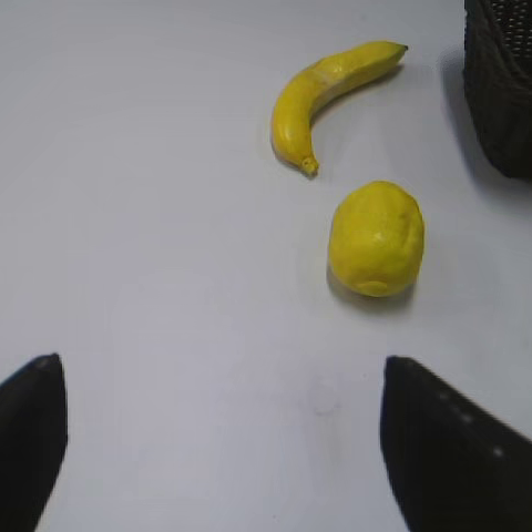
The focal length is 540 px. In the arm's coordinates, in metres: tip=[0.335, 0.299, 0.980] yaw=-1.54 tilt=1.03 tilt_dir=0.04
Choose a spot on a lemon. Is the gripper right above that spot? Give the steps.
Lemon: at (376, 239)
Spot straight below the gripper: below the picture
Error right in the picture ≈ 0.103 m
Error up in the picture ≈ 0.180 m
Picture right, in the arm's axes = (cos(yaw), sin(yaw)) = (cos(-1.54), sin(-1.54)) = (0.031, -1.000)
Picture up, in the arm's axes = (-sin(yaw), cos(yaw)) = (1.000, 0.031)
Move = error right * picture right + error up * picture up = 0.103 * (0.031, -1.000) + 0.180 * (1.000, 0.031) = (0.183, -0.097) m
New position = tip + move = (0.335, 0.299) + (0.183, -0.097) = (0.518, 0.202) m
Distance to move = sqrt(0.183^2 + (-0.097)^2) = 0.207 m
Lined up (within 0.02 m)? 0.207 >= 0.02, so no
